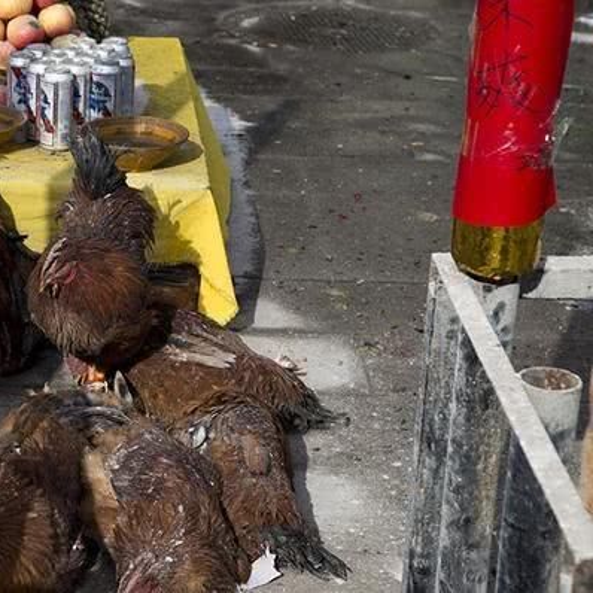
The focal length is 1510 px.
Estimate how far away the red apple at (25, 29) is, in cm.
744.9
